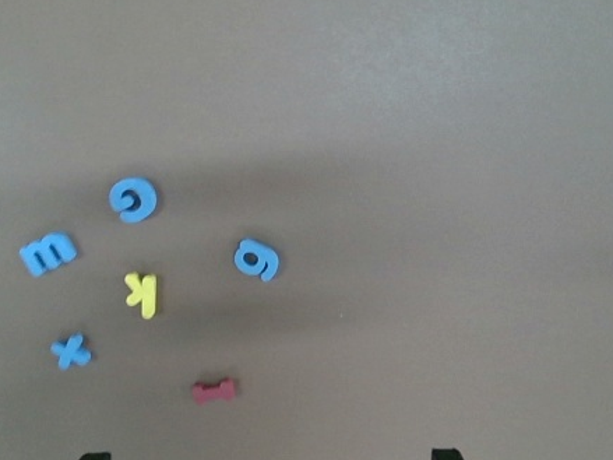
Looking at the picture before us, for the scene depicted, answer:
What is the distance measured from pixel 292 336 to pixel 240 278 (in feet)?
0.199

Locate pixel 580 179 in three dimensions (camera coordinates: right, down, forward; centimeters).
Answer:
(19.6, -3.6, 38.8)

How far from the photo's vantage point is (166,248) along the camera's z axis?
0.407 meters

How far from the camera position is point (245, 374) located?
42.8 cm

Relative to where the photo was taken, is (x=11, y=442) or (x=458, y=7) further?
(x=11, y=442)

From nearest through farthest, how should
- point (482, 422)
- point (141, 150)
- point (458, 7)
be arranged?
point (458, 7)
point (141, 150)
point (482, 422)

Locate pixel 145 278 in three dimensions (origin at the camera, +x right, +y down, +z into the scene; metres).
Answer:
(-0.121, 0.037, 0.405)

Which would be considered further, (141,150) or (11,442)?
(11,442)

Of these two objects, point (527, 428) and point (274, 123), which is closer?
point (274, 123)

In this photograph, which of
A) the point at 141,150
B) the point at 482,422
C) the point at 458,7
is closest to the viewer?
the point at 458,7

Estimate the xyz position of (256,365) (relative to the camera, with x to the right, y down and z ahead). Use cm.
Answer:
(-4.0, 10.8, 42.6)

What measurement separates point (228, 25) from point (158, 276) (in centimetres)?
18.7

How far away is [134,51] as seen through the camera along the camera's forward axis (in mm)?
378

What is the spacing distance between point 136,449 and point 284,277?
0.655ft

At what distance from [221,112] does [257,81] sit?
0.033 m

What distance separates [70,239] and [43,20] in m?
0.154

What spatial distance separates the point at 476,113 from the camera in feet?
1.249

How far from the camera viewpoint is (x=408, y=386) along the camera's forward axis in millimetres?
426

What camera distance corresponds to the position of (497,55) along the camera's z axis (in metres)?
0.372

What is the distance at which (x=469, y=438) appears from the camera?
435 mm

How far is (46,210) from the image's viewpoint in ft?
1.325

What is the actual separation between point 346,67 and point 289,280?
6.22 inches

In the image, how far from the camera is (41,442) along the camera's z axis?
1.466 ft
